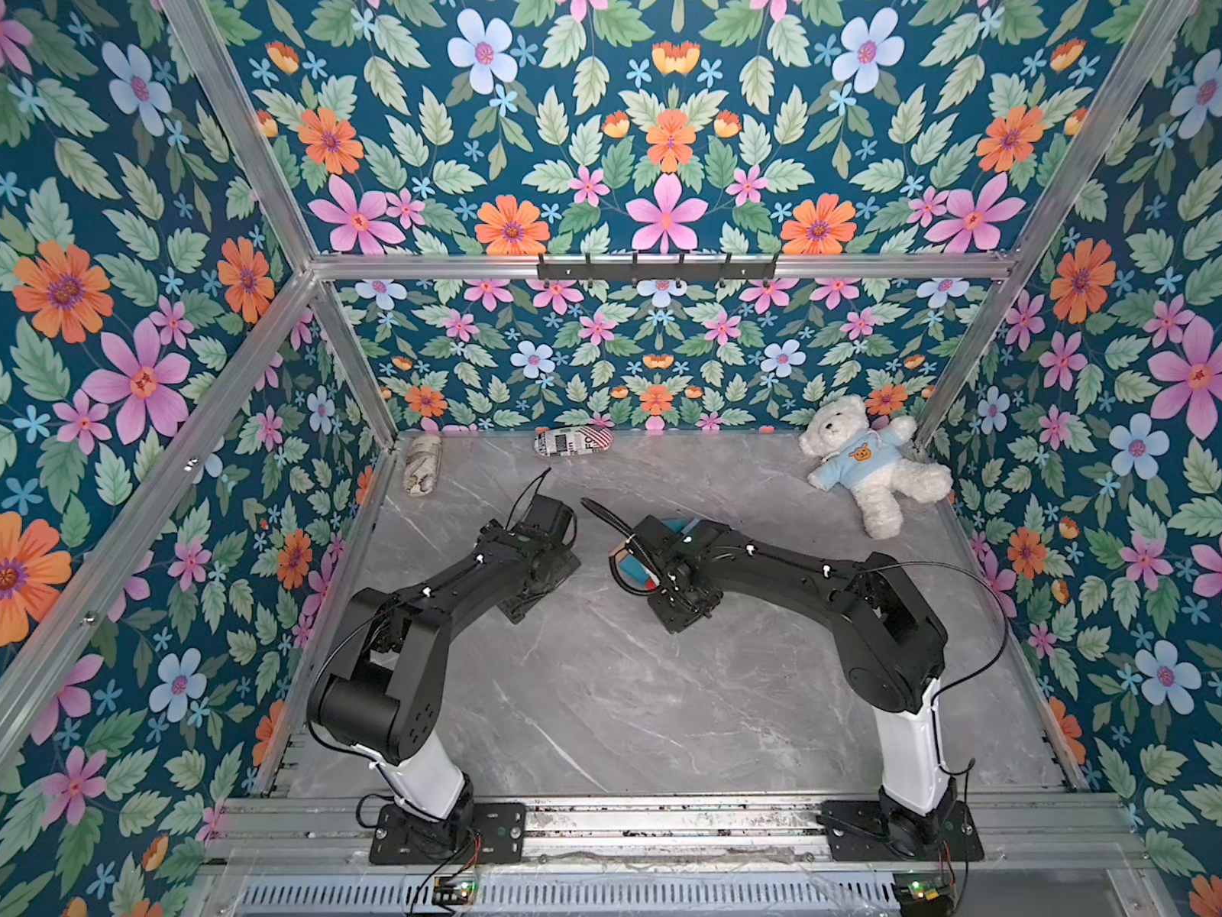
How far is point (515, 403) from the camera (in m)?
1.20
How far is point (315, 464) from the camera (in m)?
1.01
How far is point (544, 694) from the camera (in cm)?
88.1
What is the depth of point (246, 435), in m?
0.83
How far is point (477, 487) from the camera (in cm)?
113.9
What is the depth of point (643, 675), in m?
0.89
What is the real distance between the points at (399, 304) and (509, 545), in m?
0.59
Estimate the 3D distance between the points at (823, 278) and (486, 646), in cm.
86.1
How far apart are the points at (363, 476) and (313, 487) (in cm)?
18.4
